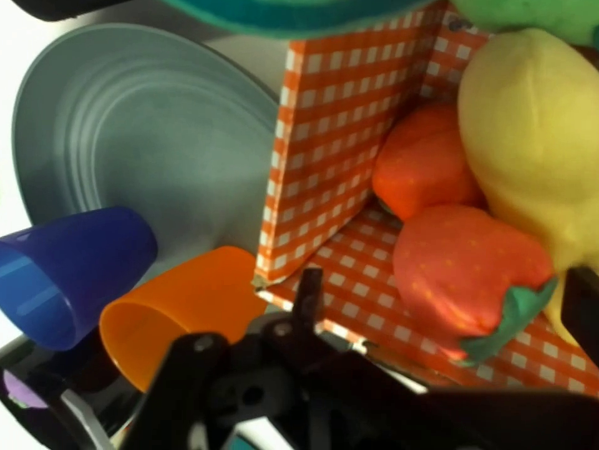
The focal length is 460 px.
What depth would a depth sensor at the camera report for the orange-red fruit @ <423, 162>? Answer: 171 millimeters
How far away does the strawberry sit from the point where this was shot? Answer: 140 millimeters
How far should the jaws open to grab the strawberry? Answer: 52 millimeters
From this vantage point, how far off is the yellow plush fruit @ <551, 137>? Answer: 126 millimeters
